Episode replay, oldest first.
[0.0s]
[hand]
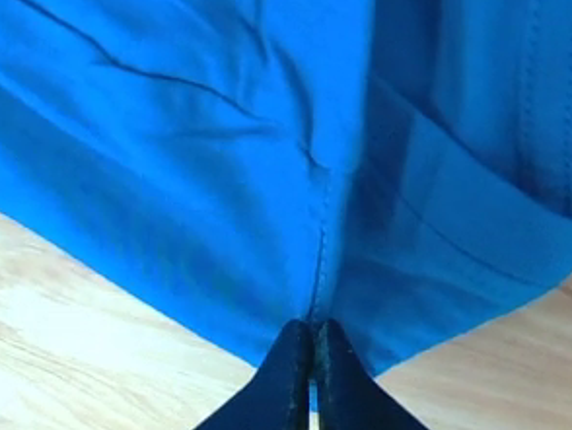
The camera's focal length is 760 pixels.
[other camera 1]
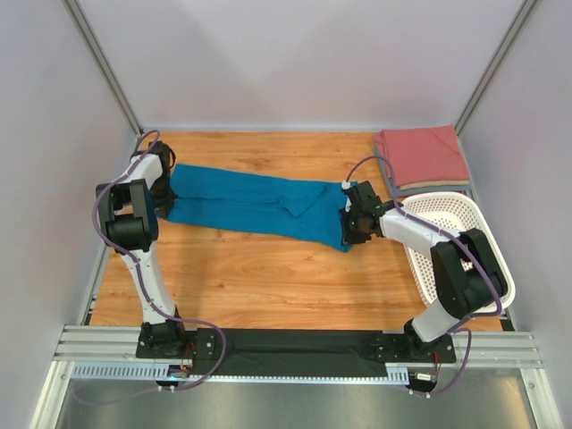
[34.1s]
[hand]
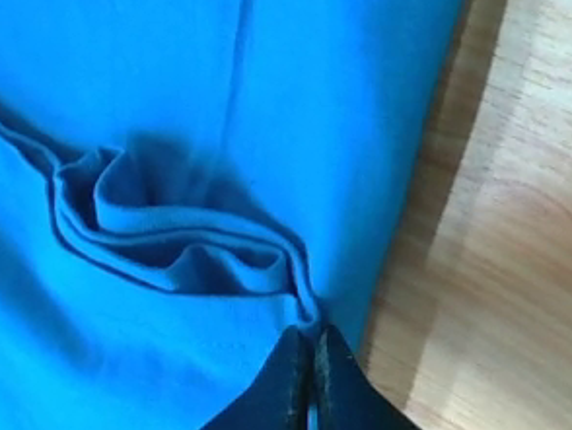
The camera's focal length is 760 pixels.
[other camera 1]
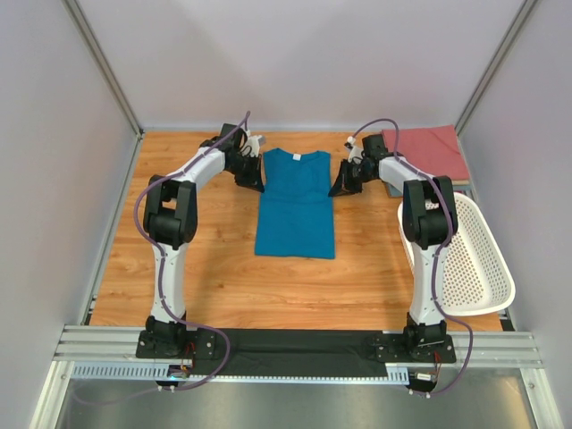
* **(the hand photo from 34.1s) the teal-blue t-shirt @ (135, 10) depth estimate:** 166 mm
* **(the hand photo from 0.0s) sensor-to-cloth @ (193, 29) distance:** 147 mm
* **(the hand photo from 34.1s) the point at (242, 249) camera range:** 161 mm
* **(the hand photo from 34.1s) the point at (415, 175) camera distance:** 139 mm
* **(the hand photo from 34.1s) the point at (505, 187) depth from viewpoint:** 127 mm
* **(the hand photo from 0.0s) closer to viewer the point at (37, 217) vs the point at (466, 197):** The point at (466, 197)
